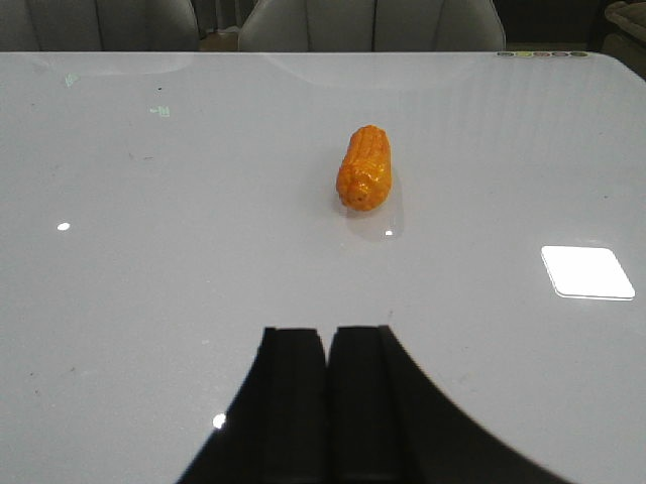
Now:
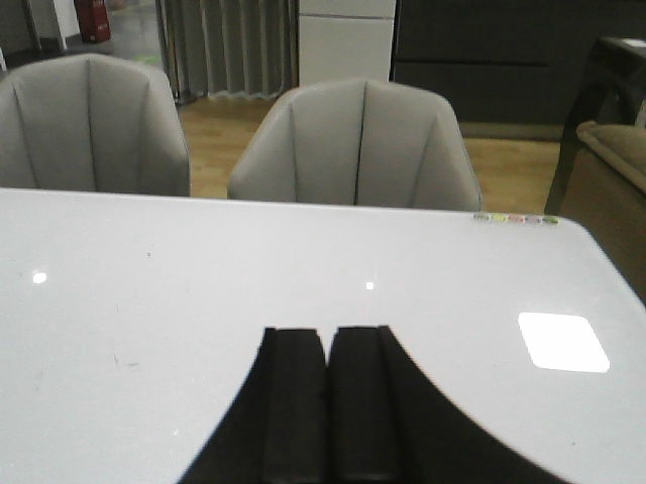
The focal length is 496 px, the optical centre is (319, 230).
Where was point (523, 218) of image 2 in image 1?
[549, 53]
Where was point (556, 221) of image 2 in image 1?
[585, 54]
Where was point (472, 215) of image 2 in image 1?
[496, 53]
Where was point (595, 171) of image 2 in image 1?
[624, 53]
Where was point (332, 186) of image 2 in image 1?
[347, 47]
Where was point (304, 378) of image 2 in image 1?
on the gripper
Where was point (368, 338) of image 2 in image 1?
on the gripper
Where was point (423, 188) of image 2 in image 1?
[443, 40]
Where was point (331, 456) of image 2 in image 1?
on the gripper
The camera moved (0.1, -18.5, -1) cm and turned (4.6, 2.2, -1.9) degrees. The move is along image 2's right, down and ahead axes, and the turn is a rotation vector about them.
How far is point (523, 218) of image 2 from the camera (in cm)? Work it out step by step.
Match in image 1: (549, 53)
Lens distortion: small
Without the rotation = (549, 53) rotated by (-4.6, -2.2, 1.9) degrees = (526, 106)
Parallax in y = 106 - 218 = -112 px
Pixels from centre = 106 - 230 = -124 px
Depth = (focal length * move down - pixels from centre * move ahead) / parallax = (496 * (-18.5) - (-124) * (-1)) / (-112) = (-9176 - 124) / (-112) = -9300 / (-112) = 83.0 cm
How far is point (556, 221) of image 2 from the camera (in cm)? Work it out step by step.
Match in image 1: (585, 54)
Lens distortion: small
Without the rotation = (585, 54) rotated by (-4.6, -2.2, 1.9) degrees = (560, 109)
Parallax in y = 109 - 221 = -112 px
Pixels from centre = 109 - 230 = -121 px
Depth = (focal length * move down - pixels from centre * move ahead) / parallax = (496 * (-18.5) - (-121) * (-1)) / (-112) = (-9176 - 121) / (-112) = -9297 / (-112) = 83.0 cm
